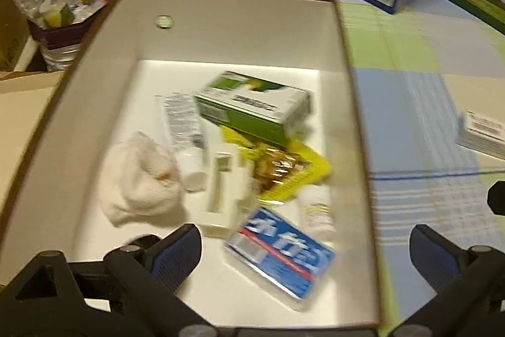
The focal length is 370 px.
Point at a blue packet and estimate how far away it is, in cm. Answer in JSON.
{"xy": [280, 257], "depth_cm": 27.8}
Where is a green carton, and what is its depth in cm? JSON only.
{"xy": [253, 107], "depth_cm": 34.9}
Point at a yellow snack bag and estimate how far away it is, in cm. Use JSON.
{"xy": [288, 168], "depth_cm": 35.1}
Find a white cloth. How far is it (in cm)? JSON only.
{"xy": [141, 179], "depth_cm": 28.1}
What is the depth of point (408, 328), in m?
0.062
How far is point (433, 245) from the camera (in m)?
0.116
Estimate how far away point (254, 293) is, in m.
0.287
